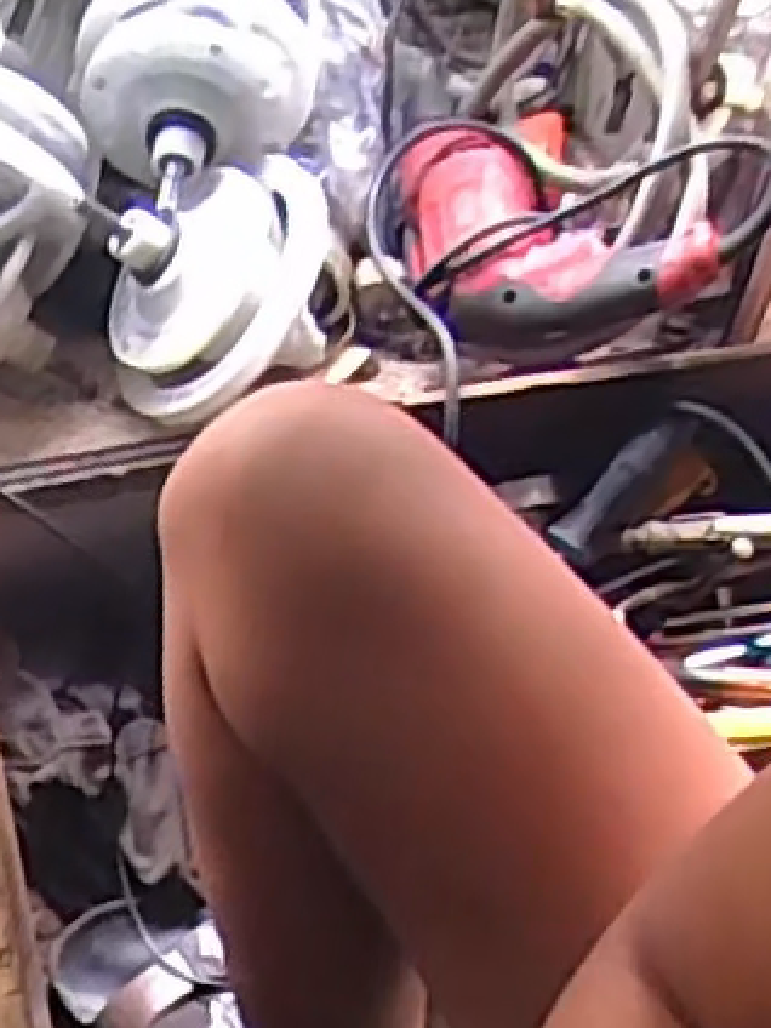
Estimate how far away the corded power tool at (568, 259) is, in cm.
87.3
